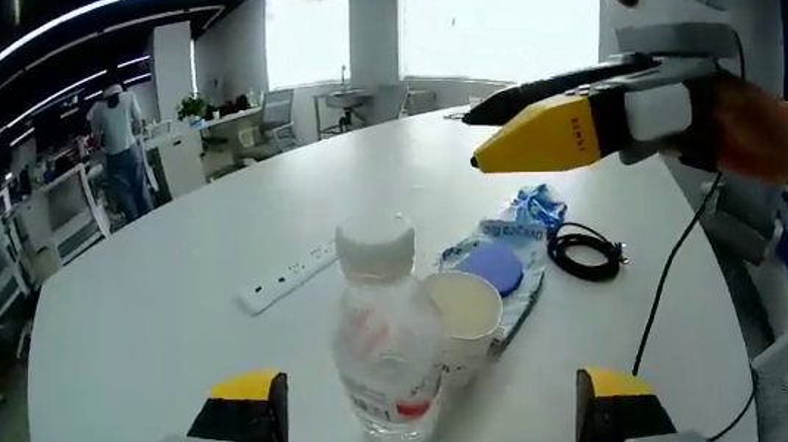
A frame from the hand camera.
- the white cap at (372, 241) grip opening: 30 mm.
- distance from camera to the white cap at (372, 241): 115 mm.
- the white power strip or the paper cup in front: The paper cup.
